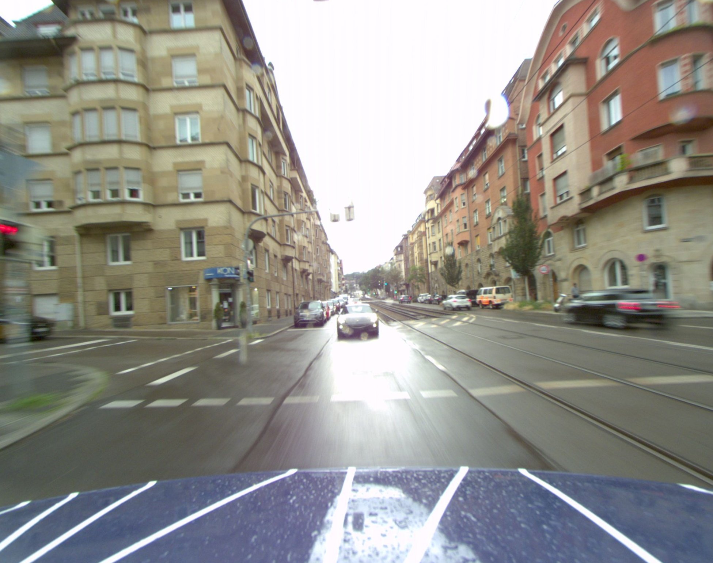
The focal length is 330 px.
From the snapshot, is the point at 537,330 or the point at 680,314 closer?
the point at 680,314

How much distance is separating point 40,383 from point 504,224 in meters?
36.6

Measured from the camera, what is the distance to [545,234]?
2896 centimetres

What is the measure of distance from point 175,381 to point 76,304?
16.0 metres

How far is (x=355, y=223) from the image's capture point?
51.8ft

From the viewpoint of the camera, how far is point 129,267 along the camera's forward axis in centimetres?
1818

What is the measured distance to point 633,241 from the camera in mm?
19763

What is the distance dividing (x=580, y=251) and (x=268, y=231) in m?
23.3

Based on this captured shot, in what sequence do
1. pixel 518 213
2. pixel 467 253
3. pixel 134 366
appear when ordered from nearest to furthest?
1. pixel 134 366
2. pixel 518 213
3. pixel 467 253

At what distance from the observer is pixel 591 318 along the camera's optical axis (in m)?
12.7

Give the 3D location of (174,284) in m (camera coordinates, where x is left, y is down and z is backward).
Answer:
(10.02, 0.21, -18.12)

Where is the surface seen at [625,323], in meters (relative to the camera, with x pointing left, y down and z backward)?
(-8.88, 1.40, -11.07)

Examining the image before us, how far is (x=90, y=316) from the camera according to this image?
18029mm

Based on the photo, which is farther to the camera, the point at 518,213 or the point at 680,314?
the point at 518,213

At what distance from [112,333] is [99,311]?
2.12 meters

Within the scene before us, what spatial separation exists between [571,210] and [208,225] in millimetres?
23804

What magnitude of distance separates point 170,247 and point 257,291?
6245 mm

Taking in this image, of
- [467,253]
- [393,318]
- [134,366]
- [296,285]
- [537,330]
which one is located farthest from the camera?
[467,253]

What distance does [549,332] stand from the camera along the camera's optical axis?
12607 millimetres

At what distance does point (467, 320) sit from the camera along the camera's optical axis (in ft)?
65.6

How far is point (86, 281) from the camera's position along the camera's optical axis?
1813 cm

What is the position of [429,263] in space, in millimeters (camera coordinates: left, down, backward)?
(-16448, -3819, -76568)

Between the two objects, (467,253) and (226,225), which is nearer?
(226,225)
